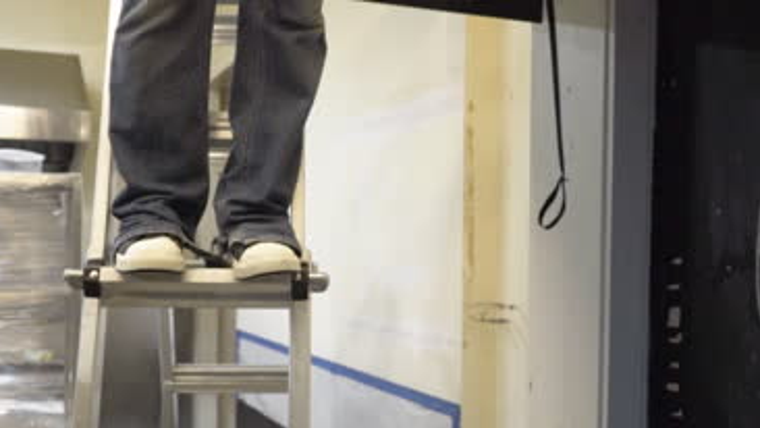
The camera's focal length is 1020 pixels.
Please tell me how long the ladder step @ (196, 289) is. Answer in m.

0.45 metres

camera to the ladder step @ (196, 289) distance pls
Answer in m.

1.75 metres

